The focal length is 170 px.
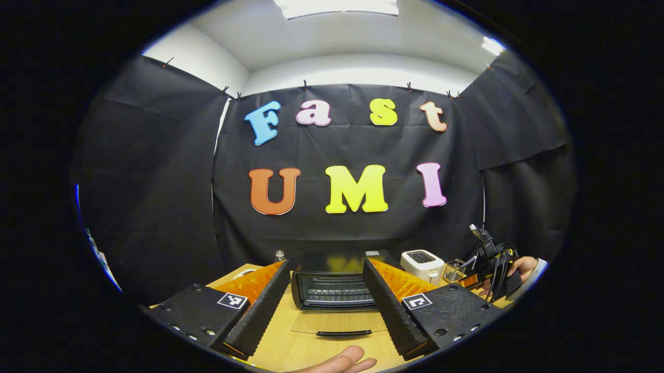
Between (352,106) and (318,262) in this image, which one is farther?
(352,106)

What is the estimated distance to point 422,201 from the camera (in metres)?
0.796

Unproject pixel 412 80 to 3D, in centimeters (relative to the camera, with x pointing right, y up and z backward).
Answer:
(72.4, 109.1, -100.0)

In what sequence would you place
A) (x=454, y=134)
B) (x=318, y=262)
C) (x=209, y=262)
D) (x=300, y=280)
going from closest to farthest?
(x=300, y=280) → (x=318, y=262) → (x=209, y=262) → (x=454, y=134)

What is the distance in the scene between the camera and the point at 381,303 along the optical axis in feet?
0.271

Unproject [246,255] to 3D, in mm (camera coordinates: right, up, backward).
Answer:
(-498, -441, -835)

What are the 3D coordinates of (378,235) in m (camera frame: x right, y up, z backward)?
(0.247, -0.263, -0.788)

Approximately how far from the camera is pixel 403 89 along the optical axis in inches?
37.83

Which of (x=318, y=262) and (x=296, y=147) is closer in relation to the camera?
(x=318, y=262)

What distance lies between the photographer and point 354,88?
3.148ft

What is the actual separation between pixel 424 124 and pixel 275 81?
4.042ft

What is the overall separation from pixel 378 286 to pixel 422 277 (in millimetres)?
466

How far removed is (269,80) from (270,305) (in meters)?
1.610

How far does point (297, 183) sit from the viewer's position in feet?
2.858

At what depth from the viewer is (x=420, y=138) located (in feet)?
2.909

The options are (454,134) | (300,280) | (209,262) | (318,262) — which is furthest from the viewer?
(454,134)

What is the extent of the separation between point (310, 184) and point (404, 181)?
1.672 feet

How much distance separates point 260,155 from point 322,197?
46.6cm

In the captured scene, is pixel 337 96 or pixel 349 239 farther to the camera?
pixel 337 96

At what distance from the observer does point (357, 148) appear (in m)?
0.898

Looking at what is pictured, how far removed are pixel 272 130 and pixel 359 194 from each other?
67.5cm

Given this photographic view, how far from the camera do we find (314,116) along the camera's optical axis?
930mm

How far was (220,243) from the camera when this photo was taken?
81.5 centimetres
